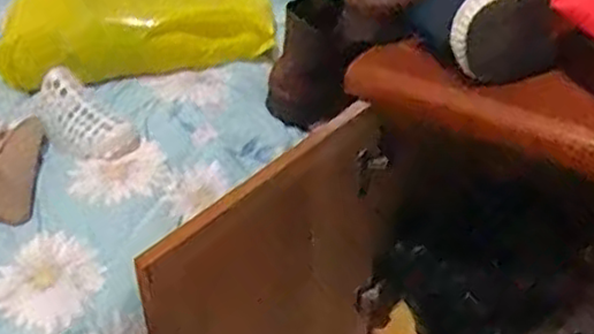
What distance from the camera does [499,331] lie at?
975 millimetres

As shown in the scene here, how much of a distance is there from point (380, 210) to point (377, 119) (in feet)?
0.421

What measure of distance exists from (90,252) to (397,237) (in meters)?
0.392

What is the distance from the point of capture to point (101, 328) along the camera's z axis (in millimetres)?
660

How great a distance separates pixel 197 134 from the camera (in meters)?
0.817

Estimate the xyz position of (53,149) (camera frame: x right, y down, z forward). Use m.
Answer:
(-0.276, -0.021, 0.825)

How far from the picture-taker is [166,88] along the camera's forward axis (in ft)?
2.918

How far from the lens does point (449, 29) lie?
2.474 ft

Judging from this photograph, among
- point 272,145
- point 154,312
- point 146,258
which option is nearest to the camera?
point 146,258

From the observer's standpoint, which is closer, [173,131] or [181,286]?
[181,286]

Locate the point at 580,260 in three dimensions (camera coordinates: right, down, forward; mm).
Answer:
(344, 116, 943)

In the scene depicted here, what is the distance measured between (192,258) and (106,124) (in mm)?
188

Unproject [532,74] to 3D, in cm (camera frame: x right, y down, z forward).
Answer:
(22.5, -8.8, 75.4)

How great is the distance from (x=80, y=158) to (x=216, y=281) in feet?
0.691

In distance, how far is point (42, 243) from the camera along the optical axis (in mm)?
696

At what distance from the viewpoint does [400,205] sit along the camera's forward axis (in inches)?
35.63

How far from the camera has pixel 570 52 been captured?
75.4 cm

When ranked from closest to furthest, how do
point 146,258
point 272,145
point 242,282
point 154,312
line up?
point 146,258, point 154,312, point 242,282, point 272,145

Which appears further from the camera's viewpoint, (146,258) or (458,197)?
(458,197)

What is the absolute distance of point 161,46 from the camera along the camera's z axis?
89.7cm

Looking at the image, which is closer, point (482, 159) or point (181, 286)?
point (181, 286)

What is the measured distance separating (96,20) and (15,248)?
0.314 m

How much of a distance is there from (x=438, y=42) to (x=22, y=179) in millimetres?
453
